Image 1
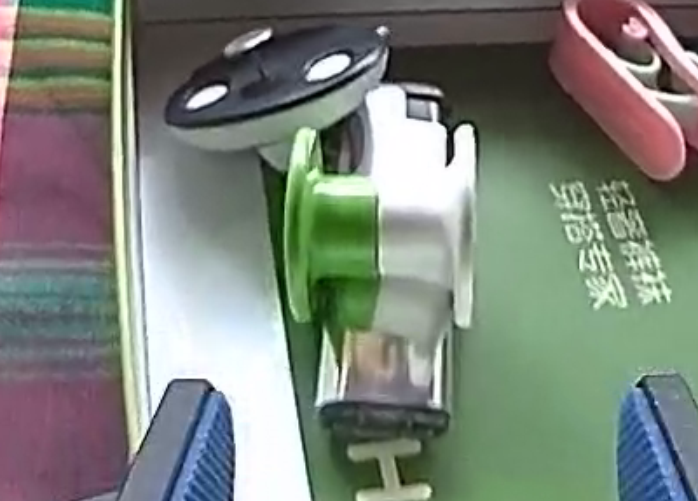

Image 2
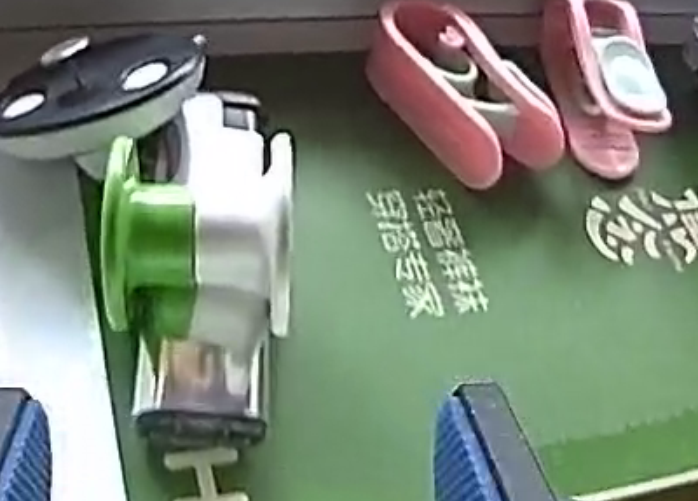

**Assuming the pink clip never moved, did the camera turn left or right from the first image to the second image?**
right

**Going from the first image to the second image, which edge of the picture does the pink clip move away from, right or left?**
right

